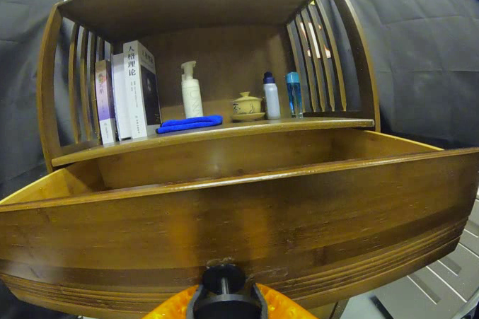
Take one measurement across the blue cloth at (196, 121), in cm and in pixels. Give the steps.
True span ~ 14.2 cm
Opposite edges: (159, 127), (222, 118)
Apparent span = sqrt((222 - 159)**2 + (127 - 118)**2) = 64 px
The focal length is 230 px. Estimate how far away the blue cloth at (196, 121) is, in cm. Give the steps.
Distance = focal length * true span / apparent span = 230 * 14.2 / 64 = 51.0 cm
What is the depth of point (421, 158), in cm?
13.1
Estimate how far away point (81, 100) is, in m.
0.394
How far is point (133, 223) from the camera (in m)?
0.136
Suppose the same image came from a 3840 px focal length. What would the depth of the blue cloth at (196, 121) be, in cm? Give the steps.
Distance = focal length * true span / apparent span = 3840 * 14.2 / 64 = 852.0 cm
